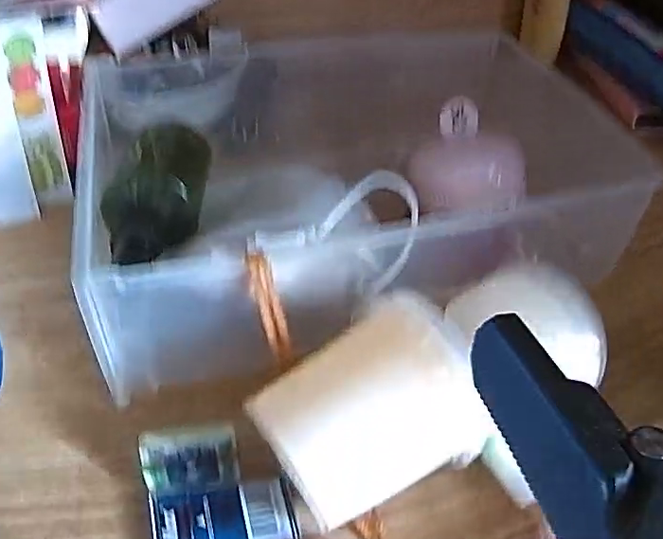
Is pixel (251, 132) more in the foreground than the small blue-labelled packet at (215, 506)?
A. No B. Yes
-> A. No
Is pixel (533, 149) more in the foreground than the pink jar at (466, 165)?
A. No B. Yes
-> A. No
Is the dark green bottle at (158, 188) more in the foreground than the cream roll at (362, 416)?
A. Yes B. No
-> B. No
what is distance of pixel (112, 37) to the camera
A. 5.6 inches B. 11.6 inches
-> B. 11.6 inches
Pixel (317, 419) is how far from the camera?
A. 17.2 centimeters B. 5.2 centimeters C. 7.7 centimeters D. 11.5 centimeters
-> A. 17.2 centimeters
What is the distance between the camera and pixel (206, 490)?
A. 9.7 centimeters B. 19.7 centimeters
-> B. 19.7 centimeters
